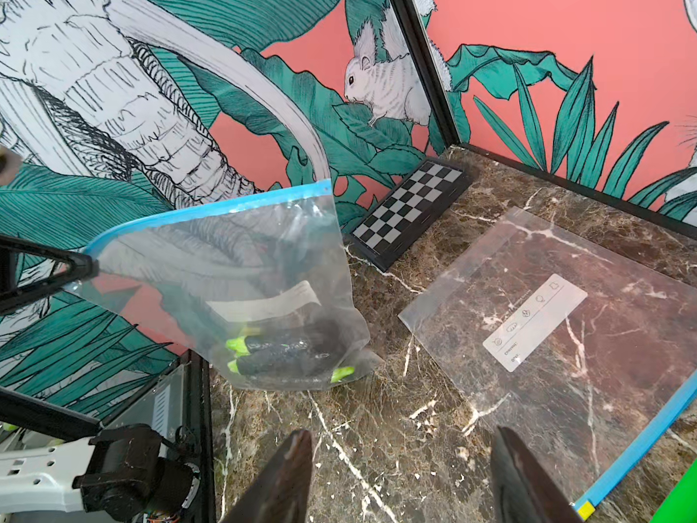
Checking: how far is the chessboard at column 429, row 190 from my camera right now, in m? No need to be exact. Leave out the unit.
0.65

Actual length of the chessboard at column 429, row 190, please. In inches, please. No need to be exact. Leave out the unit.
10

